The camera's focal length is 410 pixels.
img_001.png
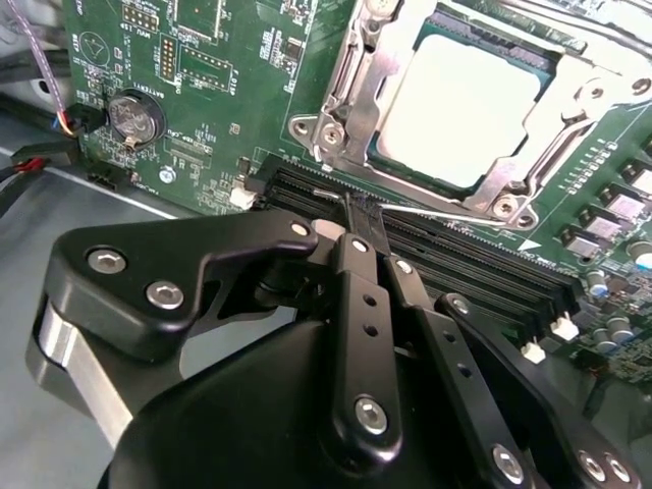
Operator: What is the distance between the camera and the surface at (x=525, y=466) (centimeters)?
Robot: 6.7 centimetres
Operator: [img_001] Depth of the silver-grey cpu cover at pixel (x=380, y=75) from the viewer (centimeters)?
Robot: 12.8 centimetres
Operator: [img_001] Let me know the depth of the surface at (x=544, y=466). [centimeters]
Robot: 8.3 centimetres
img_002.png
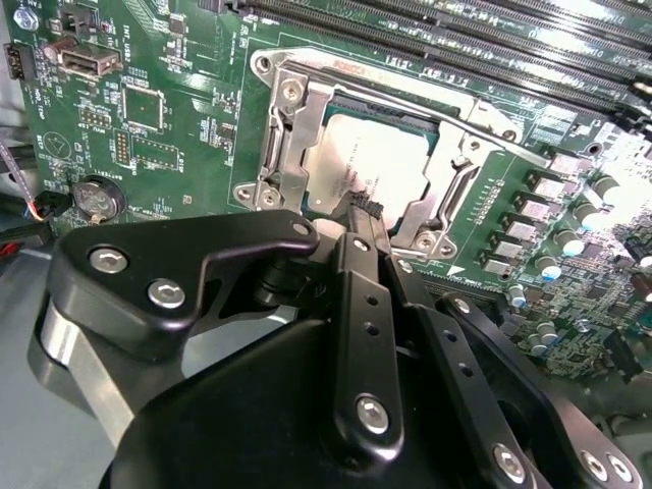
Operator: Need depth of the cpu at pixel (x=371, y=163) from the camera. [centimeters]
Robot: 15.4 centimetres
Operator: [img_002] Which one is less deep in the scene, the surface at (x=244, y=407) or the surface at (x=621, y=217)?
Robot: The surface at (x=244, y=407)
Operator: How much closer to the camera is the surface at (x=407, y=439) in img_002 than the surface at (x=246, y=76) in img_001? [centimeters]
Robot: 7.5 centimetres
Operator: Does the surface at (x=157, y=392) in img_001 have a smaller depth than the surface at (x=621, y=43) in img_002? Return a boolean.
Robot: True
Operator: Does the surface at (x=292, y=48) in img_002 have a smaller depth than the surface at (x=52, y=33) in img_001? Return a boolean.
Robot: True
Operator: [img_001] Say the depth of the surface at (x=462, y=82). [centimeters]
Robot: 12.3 centimetres
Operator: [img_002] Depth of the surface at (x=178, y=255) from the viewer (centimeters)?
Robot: 8.4 centimetres
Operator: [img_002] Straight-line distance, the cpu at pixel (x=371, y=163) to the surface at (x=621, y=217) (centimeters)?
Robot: 10.6 centimetres
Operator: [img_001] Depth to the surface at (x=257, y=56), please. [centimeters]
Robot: 14.1 centimetres
